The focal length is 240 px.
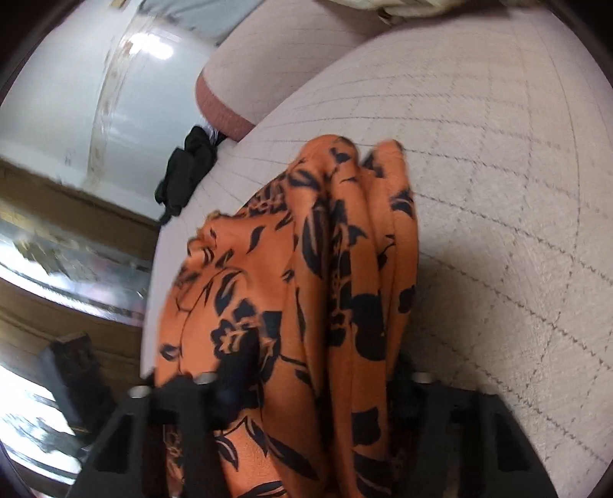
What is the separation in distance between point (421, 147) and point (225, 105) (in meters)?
0.457

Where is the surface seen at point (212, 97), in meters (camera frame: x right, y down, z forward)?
(-0.210, -0.374, 0.380)

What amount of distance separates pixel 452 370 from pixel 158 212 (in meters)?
1.356

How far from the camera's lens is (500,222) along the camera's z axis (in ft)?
0.257

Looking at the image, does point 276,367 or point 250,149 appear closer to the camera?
point 276,367

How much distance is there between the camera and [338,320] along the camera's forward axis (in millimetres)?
78

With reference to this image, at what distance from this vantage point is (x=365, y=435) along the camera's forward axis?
0.200ft

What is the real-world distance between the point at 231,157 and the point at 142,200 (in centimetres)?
93.4

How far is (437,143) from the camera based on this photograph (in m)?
0.112

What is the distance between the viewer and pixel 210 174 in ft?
1.604

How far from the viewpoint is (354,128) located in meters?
0.170

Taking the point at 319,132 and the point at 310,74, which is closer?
the point at 319,132

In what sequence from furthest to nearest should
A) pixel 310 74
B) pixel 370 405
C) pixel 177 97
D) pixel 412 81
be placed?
pixel 177 97, pixel 310 74, pixel 412 81, pixel 370 405

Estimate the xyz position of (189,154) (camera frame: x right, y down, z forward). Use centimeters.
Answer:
(-28.7, -27.5, 46.5)

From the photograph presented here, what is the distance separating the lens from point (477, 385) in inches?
2.66

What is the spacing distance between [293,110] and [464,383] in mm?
362

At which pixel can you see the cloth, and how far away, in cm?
[314,238], 8.6 cm

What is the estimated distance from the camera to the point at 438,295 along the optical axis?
94 mm
